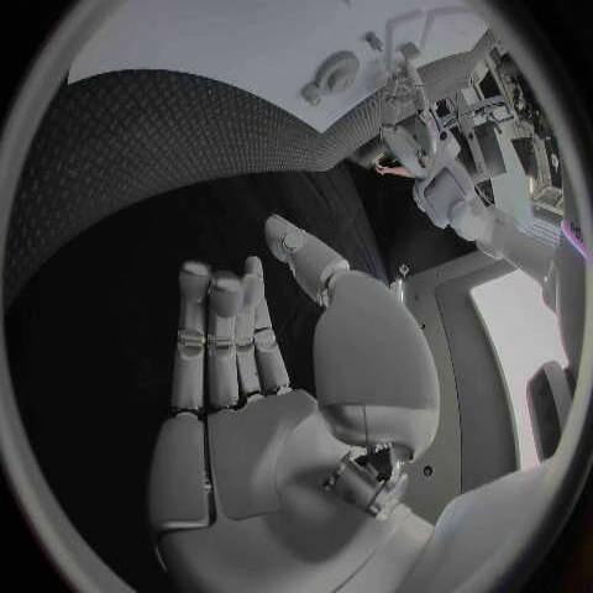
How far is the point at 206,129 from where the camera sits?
0.421 ft

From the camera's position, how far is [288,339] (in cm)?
71.8

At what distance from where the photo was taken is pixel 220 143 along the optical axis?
0.163 m

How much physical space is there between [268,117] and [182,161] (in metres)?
0.120

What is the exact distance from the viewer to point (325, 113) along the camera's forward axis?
0.722ft

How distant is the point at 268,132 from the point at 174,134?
0.145 metres

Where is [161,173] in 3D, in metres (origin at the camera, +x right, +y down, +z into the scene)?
(-0.144, -0.109, 0.130)

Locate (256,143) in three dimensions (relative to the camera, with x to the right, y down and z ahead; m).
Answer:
(-0.055, -0.188, 0.212)

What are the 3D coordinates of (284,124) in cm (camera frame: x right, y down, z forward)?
(-1.1, -21.3, 20.5)

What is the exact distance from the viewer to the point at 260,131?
18.9 cm

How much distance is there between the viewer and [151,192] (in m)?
0.138

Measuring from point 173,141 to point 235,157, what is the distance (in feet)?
0.375

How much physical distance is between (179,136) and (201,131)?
0.026 m

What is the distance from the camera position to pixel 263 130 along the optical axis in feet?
0.631

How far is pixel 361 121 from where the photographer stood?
0.322 m

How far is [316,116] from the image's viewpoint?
221 mm
